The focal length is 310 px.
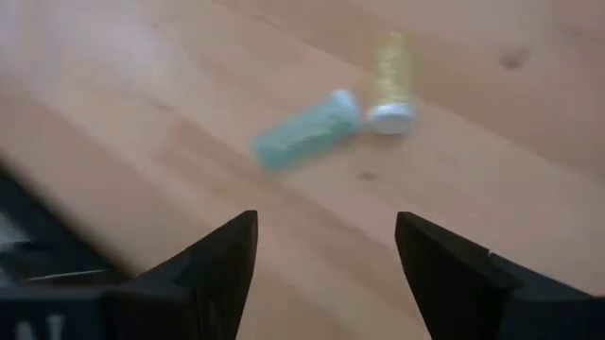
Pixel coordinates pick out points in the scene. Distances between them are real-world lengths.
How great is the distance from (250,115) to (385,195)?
10.5 centimetres

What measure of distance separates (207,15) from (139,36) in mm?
58

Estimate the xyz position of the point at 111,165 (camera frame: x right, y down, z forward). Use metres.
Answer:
(-0.135, -0.004, 0.215)

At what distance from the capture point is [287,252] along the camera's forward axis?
7.18 inches

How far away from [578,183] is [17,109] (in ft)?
1.291

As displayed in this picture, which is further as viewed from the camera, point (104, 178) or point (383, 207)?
point (104, 178)

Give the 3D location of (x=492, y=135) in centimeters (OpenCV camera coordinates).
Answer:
(11.7, -2.2, 18.8)

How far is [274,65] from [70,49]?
17.7cm

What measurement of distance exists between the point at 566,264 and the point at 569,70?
123mm

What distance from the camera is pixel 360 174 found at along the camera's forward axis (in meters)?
0.191

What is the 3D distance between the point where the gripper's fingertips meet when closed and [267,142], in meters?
0.089

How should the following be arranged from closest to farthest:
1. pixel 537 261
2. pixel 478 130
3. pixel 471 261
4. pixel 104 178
1. pixel 471 261
2. pixel 537 261
3. pixel 478 130
4. pixel 104 178

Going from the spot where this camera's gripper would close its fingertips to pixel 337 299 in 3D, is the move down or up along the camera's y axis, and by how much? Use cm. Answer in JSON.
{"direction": "down", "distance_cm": 5.4}

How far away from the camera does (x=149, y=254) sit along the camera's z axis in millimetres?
193

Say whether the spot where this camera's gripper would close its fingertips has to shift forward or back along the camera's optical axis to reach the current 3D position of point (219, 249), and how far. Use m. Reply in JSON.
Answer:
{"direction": "back", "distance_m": 0.037}

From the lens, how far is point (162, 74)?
0.764 ft

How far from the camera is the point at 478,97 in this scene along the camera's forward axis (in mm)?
197

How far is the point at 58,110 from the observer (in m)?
0.235

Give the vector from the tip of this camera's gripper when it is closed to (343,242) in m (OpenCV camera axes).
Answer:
(0.014, 0.023, 0.071)

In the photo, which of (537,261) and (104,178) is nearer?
(537,261)

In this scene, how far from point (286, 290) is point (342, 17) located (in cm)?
19.5

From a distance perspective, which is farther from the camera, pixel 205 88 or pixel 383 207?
pixel 205 88

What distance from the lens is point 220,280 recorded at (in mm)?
65

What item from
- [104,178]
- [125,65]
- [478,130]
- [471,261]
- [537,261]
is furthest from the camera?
[125,65]

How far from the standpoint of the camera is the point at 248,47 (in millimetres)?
230

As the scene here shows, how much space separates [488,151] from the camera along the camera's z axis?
0.609 feet

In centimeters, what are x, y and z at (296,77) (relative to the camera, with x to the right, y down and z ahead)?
(-0.4, -6.6, 21.7)
